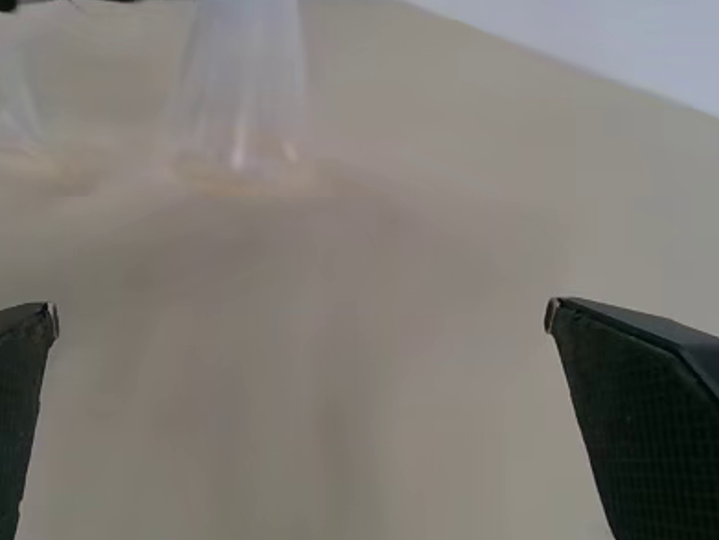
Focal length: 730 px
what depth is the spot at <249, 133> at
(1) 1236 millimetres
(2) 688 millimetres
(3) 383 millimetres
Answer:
3
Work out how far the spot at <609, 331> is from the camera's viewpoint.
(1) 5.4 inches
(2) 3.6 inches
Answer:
2
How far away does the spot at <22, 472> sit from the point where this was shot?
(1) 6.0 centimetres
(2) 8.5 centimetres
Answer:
2
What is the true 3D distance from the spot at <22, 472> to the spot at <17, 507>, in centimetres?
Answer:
0.4 centimetres
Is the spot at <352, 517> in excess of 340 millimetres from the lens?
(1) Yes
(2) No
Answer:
2
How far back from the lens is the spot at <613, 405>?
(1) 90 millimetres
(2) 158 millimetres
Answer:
1
